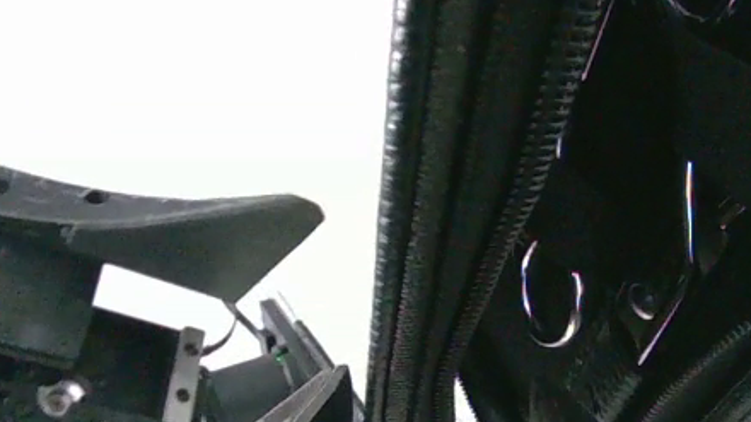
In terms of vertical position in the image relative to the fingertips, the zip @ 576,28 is further up.
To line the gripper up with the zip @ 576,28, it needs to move 0.7 in to the right.
